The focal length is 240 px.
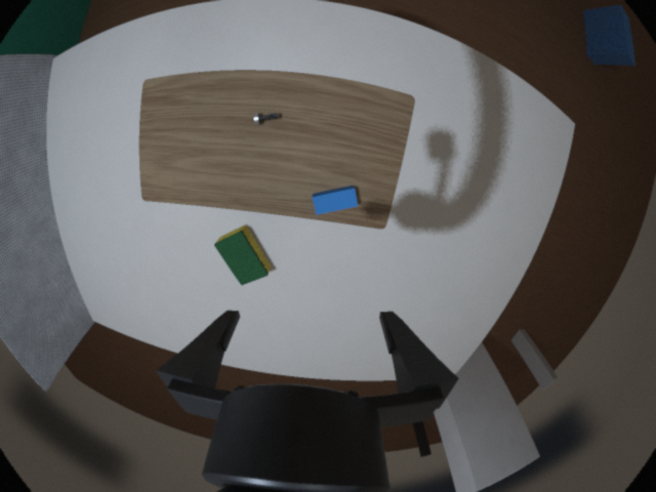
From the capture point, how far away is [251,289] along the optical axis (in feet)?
1.622

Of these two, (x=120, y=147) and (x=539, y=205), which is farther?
(x=539, y=205)

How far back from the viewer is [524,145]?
35.5 cm

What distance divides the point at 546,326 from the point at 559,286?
0.594 m

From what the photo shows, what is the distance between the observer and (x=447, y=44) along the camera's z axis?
277mm

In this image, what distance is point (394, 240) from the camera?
17.72 inches

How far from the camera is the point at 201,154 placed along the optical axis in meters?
0.360

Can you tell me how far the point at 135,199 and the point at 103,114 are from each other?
218 millimetres

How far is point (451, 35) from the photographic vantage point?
2.238 feet

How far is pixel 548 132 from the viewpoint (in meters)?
0.335

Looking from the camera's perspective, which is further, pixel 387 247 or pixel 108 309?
pixel 108 309

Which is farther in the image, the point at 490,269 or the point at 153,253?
the point at 490,269

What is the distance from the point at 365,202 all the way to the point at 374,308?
0.821ft

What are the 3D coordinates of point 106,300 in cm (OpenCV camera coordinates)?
(-71.0, 17.5, 51.8)

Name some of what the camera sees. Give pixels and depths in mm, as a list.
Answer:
- sponge (243, 255): 417 mm
- bolt (264, 117): 328 mm
- block (334, 200): 385 mm

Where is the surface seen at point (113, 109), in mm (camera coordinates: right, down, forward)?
(-442, -282, 292)

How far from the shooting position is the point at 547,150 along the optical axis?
35.4 centimetres

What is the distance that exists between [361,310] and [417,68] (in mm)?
503
